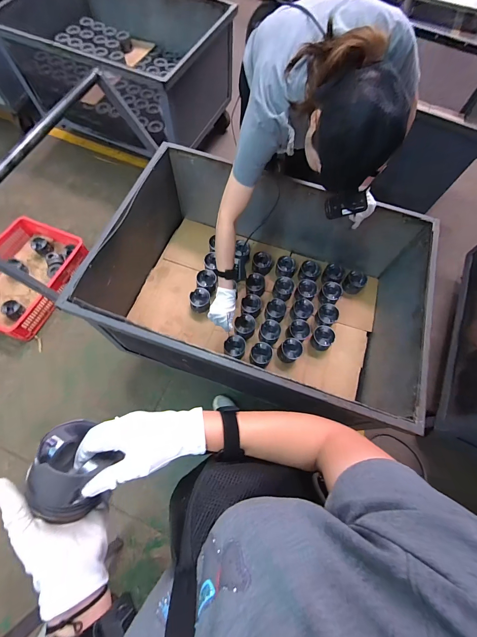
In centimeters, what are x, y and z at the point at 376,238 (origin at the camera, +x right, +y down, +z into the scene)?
(57.0, -33.0, 116.7)

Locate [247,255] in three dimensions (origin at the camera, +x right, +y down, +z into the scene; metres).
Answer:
(0.041, -0.291, 1.310)

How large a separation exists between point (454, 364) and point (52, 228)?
2.167m

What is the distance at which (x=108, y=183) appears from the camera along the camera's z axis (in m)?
1.813

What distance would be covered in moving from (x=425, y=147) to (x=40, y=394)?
2.302 m

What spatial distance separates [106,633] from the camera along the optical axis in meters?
0.280

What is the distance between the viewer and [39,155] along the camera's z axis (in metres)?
1.862

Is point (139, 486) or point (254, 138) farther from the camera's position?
point (139, 486)

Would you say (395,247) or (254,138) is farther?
(395,247)

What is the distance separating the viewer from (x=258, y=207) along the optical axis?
1168 mm

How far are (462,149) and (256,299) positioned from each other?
46.09 inches

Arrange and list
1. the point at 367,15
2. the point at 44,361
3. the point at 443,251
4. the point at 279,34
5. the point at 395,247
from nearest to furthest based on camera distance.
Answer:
the point at 367,15
the point at 279,34
the point at 395,247
the point at 44,361
the point at 443,251

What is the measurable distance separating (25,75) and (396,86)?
2183 mm

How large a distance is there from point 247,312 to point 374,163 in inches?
28.27

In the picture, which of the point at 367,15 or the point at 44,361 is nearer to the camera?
the point at 367,15

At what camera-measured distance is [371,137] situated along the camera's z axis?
0.526 m

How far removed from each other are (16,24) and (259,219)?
1831 mm

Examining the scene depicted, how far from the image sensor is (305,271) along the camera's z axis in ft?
4.159

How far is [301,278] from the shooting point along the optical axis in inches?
50.51

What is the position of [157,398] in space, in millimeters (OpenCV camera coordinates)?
(-395, 393, 1388)

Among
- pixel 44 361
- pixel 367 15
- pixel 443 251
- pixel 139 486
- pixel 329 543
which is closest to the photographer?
pixel 329 543

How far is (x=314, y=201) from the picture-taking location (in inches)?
42.86

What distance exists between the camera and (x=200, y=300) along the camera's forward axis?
4.017 feet
